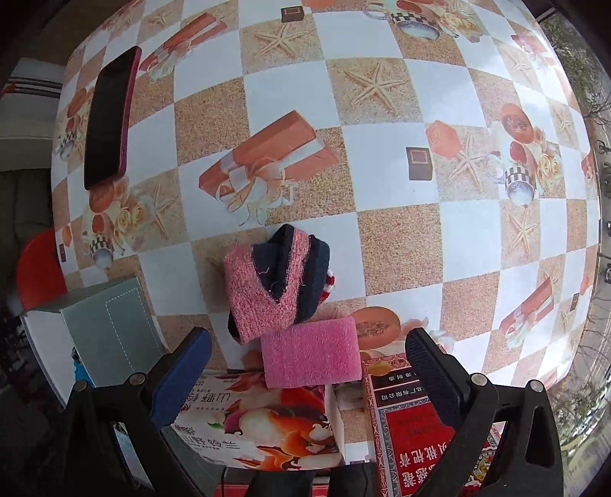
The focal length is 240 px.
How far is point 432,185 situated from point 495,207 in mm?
67

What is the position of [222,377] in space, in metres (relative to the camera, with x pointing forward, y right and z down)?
(0.194, -0.081, 0.110)

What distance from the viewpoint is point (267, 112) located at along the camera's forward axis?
0.482 feet

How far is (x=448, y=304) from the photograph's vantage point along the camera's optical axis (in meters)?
0.17

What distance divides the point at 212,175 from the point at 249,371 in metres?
0.17

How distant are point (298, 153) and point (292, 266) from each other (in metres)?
0.08

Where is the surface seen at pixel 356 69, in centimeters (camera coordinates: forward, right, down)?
(13.3, 3.7, -14.7)

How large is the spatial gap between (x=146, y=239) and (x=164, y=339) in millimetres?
103

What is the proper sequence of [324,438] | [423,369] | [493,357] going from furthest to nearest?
1. [493,357]
2. [324,438]
3. [423,369]

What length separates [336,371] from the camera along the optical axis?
0.15 m

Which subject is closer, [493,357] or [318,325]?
[318,325]

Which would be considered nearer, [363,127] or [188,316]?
[363,127]

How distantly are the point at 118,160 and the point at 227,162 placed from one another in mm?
119

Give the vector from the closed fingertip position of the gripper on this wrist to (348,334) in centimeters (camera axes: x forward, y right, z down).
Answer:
(2.8, 2.7, 1.4)

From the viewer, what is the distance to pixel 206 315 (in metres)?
0.19

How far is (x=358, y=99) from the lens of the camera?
140 mm

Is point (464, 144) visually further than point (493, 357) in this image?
No

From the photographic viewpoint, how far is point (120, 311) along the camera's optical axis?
0.505 feet

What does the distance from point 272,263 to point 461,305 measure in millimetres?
162

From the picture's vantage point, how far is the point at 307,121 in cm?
14.7

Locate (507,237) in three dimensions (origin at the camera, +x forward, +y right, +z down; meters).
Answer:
(0.154, 0.178, -0.021)

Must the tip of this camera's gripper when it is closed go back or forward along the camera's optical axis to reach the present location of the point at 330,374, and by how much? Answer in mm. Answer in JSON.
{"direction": "forward", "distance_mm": 23}

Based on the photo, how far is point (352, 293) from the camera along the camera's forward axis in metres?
0.17

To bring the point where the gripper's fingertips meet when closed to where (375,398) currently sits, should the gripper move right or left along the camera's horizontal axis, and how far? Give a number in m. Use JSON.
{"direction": "right", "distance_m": 0.047}

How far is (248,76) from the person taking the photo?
0.456ft

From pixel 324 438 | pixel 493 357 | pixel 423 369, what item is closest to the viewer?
pixel 423 369

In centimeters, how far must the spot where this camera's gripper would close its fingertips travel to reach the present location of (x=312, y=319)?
5.3
